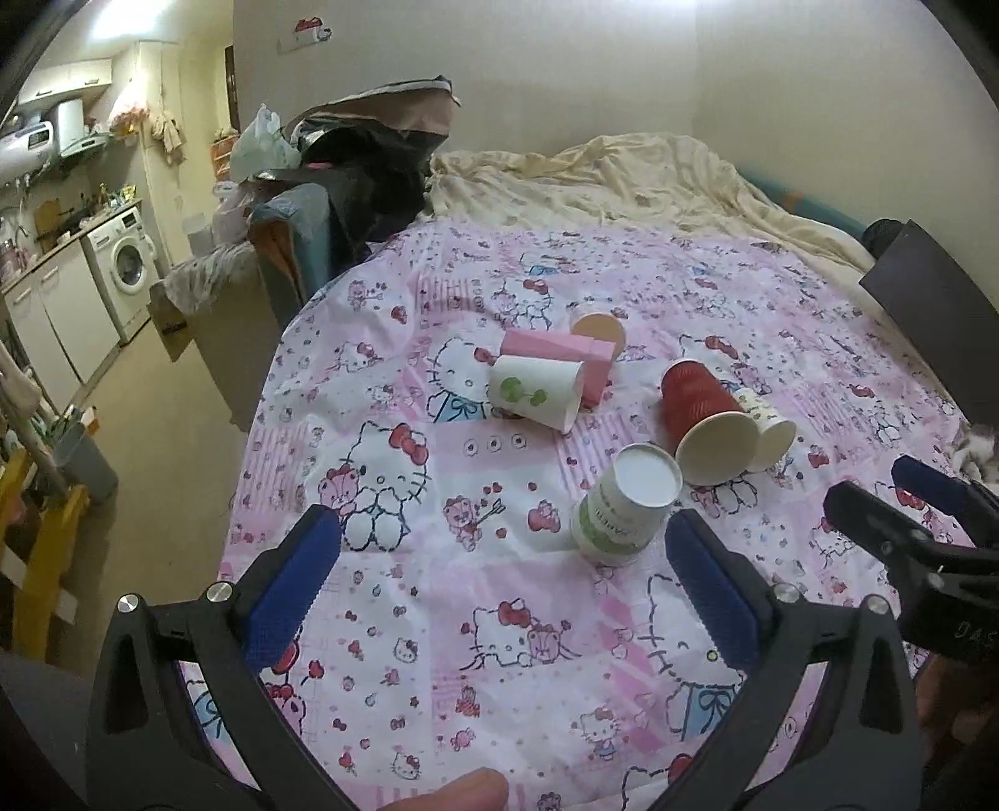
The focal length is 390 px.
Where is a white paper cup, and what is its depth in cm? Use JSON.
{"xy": [542, 390], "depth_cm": 34.3}
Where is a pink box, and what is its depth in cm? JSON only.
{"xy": [594, 353], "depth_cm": 38.8}
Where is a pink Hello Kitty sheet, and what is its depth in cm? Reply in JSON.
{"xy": [459, 640], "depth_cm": 21.9}
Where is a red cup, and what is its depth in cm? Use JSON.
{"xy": [712, 437], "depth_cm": 29.6}
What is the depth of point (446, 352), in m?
0.448
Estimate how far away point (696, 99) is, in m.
1.268
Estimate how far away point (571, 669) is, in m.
0.205
